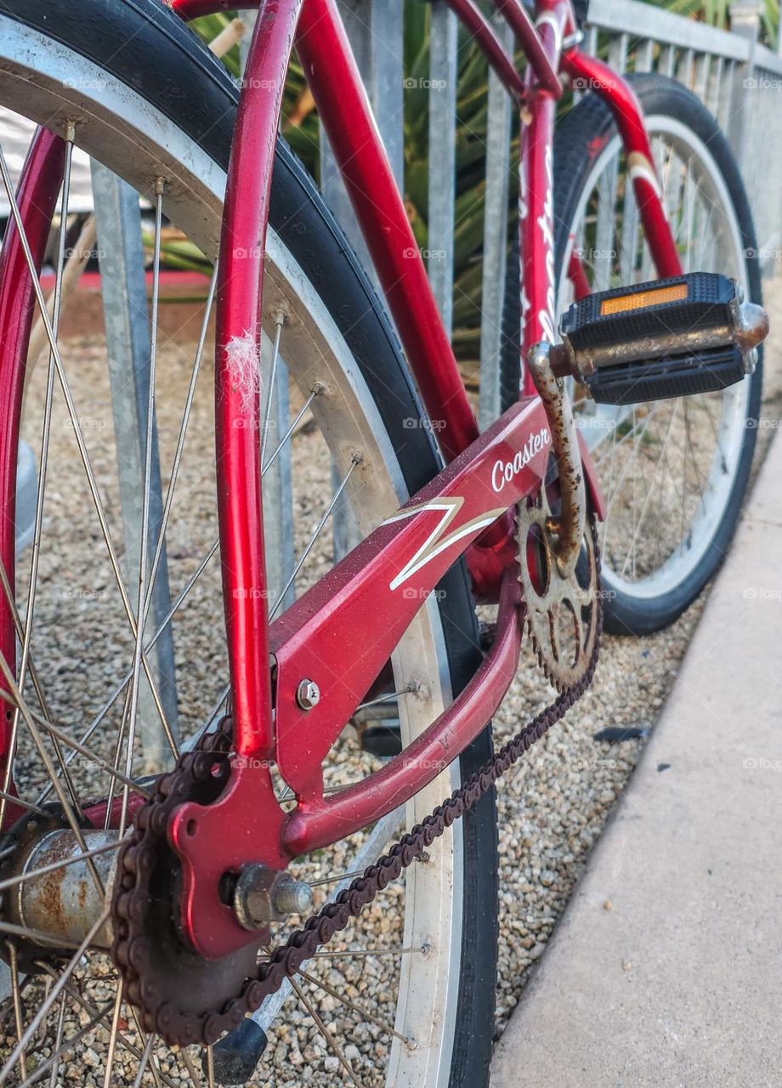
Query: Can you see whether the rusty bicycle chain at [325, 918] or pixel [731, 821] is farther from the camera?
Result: pixel [731, 821]
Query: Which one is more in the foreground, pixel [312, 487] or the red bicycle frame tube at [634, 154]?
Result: red bicycle frame tube at [634, 154]
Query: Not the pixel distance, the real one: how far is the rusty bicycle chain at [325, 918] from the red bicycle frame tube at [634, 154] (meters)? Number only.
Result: 1.00
